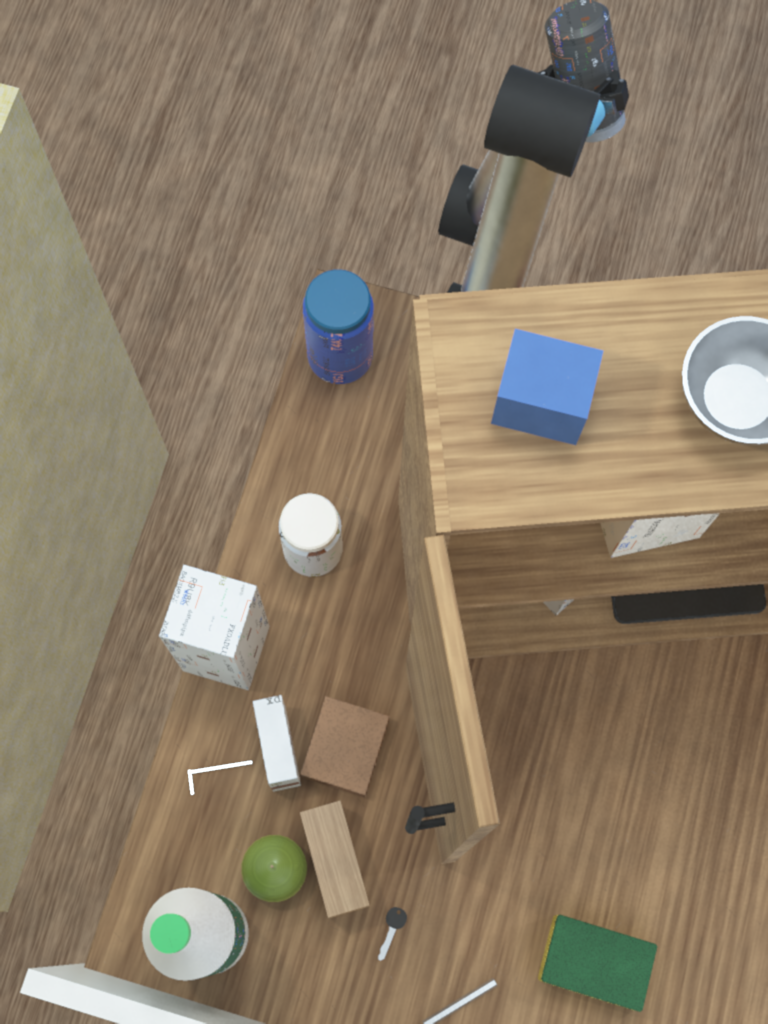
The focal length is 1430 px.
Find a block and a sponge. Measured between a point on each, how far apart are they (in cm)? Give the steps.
Block: at (334, 859), depth ≈ 136.2 cm
Sponge: at (597, 962), depth ≈ 136.5 cm
Offset across the image ≈ 26.9 cm
Depth offset = 136.5 − 136.2 = 0.3 cm
Straight-line distance = √(offset across the image² + depth offset²) = √(26.9² + 0.3²) = 26.9 cm
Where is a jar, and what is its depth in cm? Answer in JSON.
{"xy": [584, 53], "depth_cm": 149.8}
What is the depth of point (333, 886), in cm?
135.5
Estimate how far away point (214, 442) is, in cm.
253.2
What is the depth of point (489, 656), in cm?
148.0
